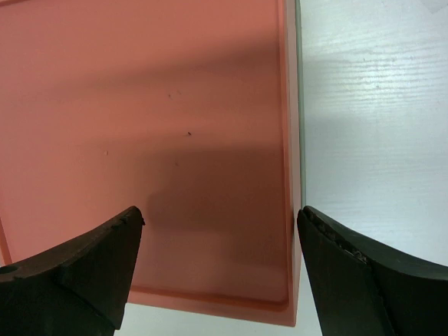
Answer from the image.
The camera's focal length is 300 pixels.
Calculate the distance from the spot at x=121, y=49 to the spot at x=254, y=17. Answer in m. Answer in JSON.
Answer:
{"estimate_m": 0.065}
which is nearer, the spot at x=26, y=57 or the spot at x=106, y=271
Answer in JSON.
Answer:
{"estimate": "spot at x=106, y=271"}
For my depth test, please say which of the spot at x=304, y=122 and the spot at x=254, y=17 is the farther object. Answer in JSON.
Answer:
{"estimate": "spot at x=304, y=122"}
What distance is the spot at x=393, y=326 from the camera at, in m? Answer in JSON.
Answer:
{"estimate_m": 0.069}
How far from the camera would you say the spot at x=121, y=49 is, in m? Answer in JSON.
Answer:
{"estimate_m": 0.142}
